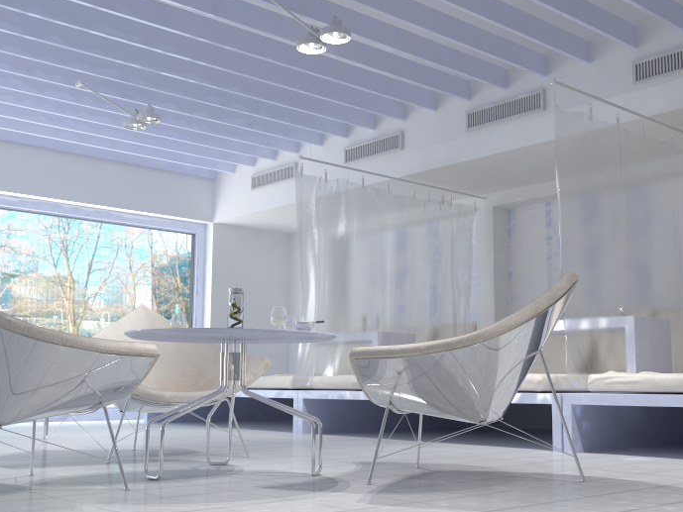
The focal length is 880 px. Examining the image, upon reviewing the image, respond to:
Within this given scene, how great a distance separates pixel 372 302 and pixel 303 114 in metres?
1.75

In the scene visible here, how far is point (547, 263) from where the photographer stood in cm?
732

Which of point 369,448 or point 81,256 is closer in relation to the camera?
point 369,448

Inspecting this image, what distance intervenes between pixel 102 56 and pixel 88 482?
11.5ft

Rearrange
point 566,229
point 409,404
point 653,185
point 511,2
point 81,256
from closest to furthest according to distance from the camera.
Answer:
point 409,404 → point 566,229 → point 653,185 → point 511,2 → point 81,256

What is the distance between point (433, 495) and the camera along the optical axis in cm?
270

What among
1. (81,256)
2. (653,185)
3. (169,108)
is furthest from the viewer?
(81,256)

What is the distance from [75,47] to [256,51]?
1141 mm

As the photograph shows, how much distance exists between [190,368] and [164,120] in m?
3.27

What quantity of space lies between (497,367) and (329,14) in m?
2.97

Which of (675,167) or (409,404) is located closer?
(409,404)

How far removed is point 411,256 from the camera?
7.00m

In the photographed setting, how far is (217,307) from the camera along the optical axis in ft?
29.8

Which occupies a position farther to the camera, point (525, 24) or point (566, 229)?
point (525, 24)

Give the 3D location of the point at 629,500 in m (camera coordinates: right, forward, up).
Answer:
(0.86, 2.58, -0.73)

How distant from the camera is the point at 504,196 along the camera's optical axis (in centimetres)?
751

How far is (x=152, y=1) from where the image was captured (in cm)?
528

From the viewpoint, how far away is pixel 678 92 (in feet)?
17.2

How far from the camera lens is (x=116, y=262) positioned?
10.3 m

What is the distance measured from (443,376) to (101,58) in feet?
13.8

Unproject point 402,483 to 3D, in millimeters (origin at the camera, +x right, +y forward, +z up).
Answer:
(213, 3032, -790)

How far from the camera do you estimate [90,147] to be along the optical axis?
834 cm

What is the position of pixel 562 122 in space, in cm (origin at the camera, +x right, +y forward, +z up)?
(120, 472, 72)
